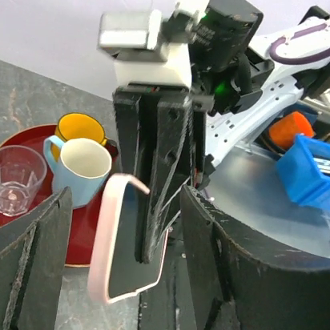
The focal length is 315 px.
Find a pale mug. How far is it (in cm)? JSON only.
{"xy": [81, 170], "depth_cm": 47.8}
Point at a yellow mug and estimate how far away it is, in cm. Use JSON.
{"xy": [78, 128], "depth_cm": 58.7}
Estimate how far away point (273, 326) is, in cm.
6.0
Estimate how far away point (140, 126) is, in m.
0.245
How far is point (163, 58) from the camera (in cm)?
21.5
